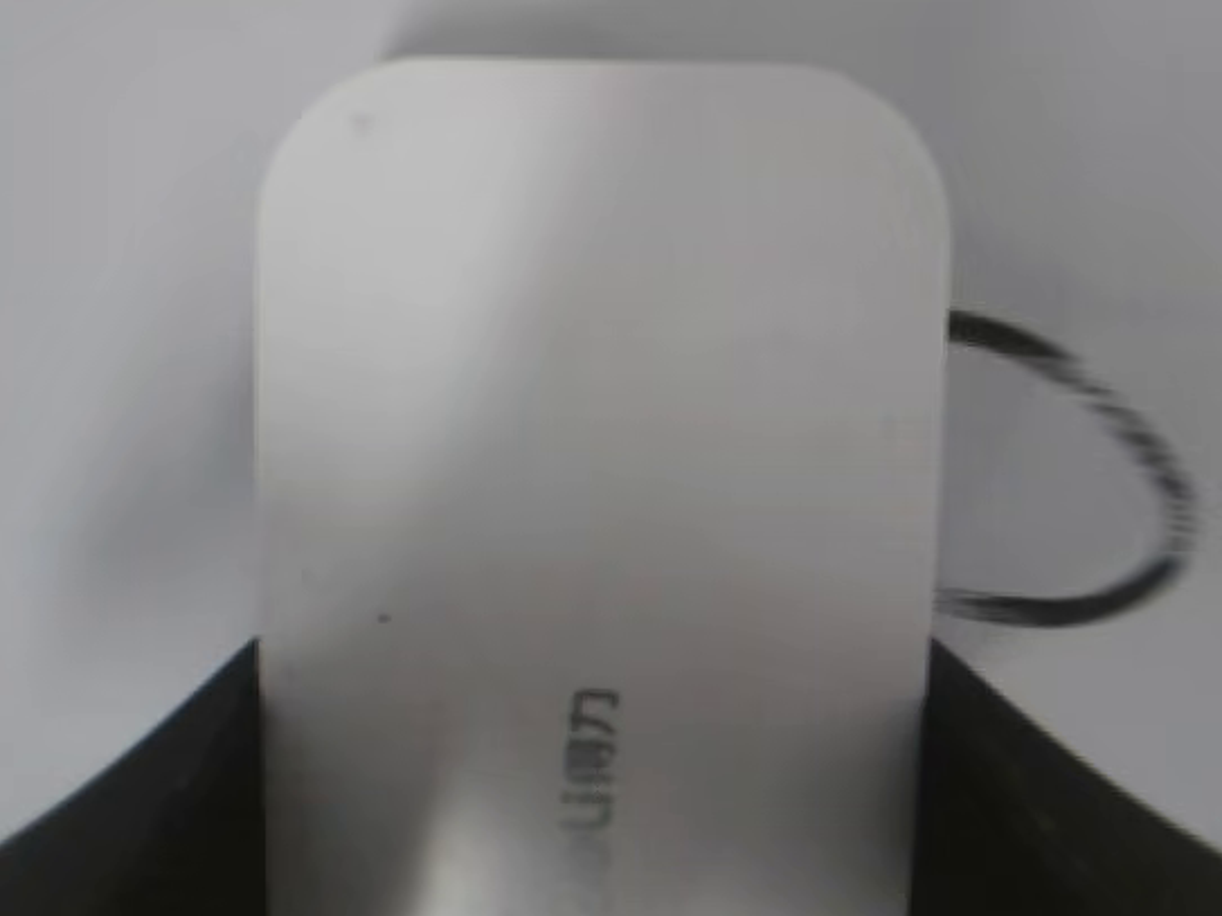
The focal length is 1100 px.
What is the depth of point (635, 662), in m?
0.10
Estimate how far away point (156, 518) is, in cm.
13.4
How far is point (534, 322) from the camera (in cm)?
9.2
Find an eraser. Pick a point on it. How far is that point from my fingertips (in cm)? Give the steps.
Where the fingertips would meet: pixel (583, 705), depth ≈ 12.1 cm
Eraser: pixel (590, 426), depth ≈ 9.4 cm
Ahead = object depth − fingertip depth = 9.4 − 12.1 = -2.7 cm
Right of the fingertips ≈ 0.1 cm
Down from the fingertips ≈ -2.9 cm
Total distance = √(ahead² + right² + down²) = √((-2.7)² + 0.1² + (-2.9)²) = 4.0 cm
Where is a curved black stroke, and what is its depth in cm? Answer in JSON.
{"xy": [1139, 590], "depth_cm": 13.4}
